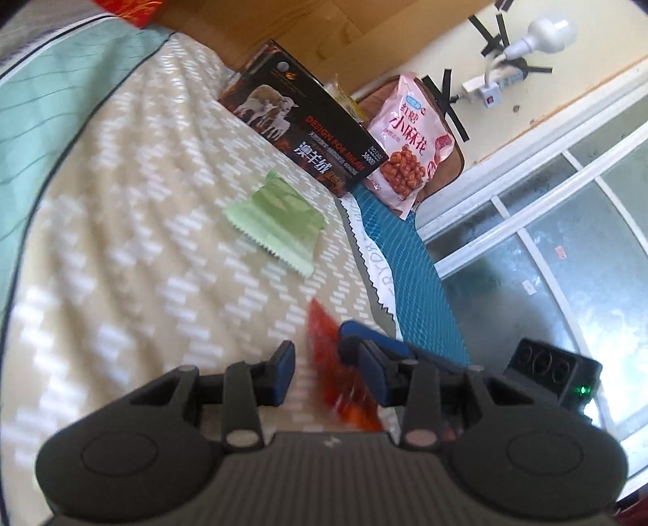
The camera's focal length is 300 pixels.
Operator: How much farther than the patterned cover seen at (122, 243) is the black box seen at (308, 134) from the camera (centimeters)? Format: JSON
Robot: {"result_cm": 19.4}
Operator: For this photo, is point (241, 352) or the green packet seen at (276, 225) closer to the camera? Format: JSON
Robot: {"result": "point (241, 352)"}
Operator: Verify: the pink bag seen at (409, 138) has smaller depth from the camera than point (105, 292). Format: JSON
Robot: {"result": false}
Operator: Find the depth of the power strip seen at (498, 81). Report lengths in centimeters. Format: JSON
Robot: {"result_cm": 45.5}
Operator: Taking point (116, 255) as the closer one, how much farther is point (317, 421) (centimeters)? Format: JSON
Robot: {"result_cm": 4.9}
